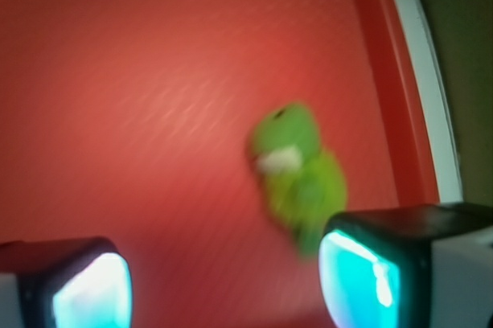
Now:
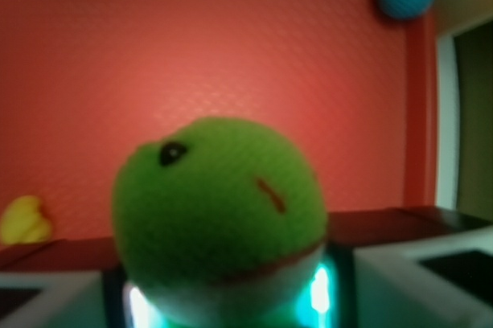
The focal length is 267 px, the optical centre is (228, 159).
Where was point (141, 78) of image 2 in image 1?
[19, 99]
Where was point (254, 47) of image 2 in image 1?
[145, 18]
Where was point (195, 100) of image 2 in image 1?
[90, 105]
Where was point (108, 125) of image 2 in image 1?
out of view
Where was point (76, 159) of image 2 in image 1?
out of view
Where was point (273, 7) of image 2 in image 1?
out of view
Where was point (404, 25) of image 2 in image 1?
out of view
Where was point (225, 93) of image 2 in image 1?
[125, 86]
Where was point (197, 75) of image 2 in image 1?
[83, 74]
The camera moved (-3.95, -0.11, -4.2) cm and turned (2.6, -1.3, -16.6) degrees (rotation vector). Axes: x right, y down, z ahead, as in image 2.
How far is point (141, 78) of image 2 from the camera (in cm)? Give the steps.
In image 1: (19, 99)
Lens distortion: too large to triangulate
Estimated depth ≈ 18.8 cm
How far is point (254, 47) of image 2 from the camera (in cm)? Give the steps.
In image 1: (145, 18)
Lens distortion: small
With the camera's turn undone = (145, 18) rotated by (-2.6, 1.3, 16.6) degrees = (194, 17)
Disparity in x = 194 - 254 = -60 px
Pixels from centre = 194 - 228 = -34 px
Depth = (focal length * move right - pixels from centre * move ahead) / disparity = (267 * (-3.95) - (-34) * (-4.2)) / (-60) = (-1054.65 - 142.8) / (-60) = -1197.45 / (-60) = 20.0 cm
